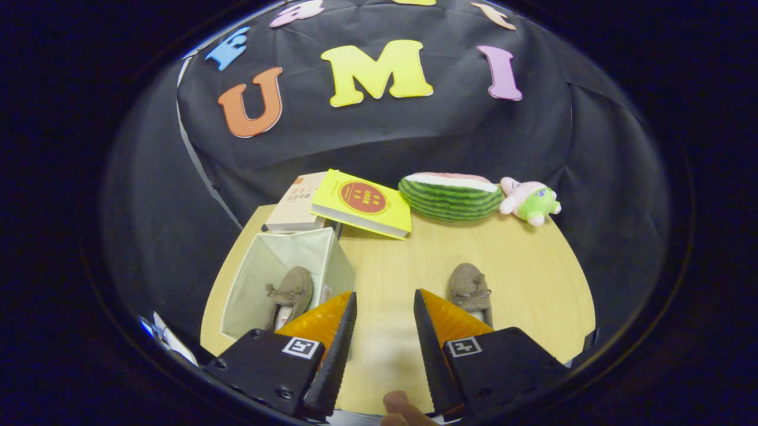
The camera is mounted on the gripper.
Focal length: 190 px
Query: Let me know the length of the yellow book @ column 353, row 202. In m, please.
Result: 0.262 meters.
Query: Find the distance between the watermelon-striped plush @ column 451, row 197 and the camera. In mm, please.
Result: 444 millimeters.
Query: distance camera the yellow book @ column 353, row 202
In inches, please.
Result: 18.8 inches.
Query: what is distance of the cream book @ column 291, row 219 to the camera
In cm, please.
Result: 45.1 centimeters.
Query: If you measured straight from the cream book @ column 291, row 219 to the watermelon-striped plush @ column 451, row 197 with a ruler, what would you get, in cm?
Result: 40.9 centimeters.
